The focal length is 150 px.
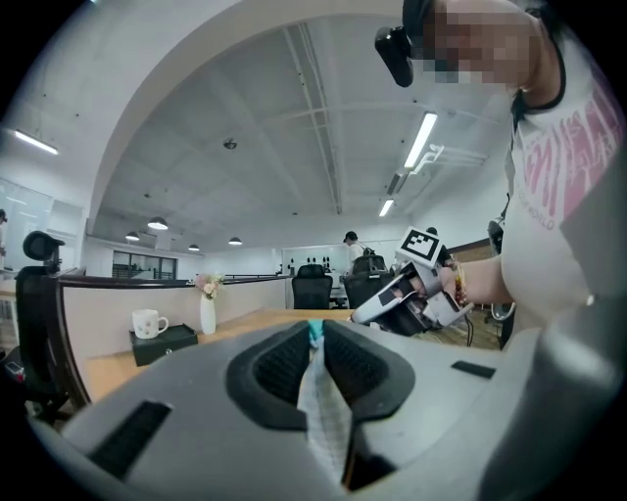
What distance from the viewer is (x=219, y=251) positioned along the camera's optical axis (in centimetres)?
567.7

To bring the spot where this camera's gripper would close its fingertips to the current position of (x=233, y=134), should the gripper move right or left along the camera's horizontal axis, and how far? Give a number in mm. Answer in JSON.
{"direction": "left", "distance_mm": 1480}

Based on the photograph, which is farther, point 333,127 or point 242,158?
point 242,158

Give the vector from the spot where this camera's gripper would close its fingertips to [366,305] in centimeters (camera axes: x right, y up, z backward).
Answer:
(7.3, -3.5, -10.2)

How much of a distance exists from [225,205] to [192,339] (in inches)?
200.03

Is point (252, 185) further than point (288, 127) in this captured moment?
Yes

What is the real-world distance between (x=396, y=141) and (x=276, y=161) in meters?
2.478

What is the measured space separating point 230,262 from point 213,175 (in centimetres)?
356.7

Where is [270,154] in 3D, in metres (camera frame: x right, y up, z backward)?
(-0.892, 1.951, -2.673)

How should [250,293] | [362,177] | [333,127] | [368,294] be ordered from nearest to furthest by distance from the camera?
[250,293]
[368,294]
[333,127]
[362,177]

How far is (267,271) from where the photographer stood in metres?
5.279

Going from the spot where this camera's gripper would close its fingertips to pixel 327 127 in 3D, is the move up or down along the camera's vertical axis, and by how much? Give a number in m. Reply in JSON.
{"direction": "up", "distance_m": 2.015}

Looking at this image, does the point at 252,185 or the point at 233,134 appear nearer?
the point at 233,134

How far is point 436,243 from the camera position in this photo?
19.9cm

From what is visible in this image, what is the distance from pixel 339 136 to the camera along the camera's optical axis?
2.200 metres

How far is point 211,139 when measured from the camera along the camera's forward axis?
2.080m

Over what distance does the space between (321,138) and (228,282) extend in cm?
266.1

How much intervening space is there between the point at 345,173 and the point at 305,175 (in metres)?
0.990

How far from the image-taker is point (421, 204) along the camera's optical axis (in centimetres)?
397.2

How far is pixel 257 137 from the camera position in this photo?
88.08 inches

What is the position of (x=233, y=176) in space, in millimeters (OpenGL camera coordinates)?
(-2013, 1804, -3211)

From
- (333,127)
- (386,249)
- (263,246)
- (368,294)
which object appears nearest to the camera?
(368,294)

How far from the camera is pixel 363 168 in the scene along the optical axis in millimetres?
3148

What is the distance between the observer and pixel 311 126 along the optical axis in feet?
6.934

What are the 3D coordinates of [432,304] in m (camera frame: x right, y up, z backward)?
(0.171, -0.082, -0.172)

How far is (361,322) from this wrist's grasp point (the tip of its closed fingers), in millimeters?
134

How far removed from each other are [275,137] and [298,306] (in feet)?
9.441
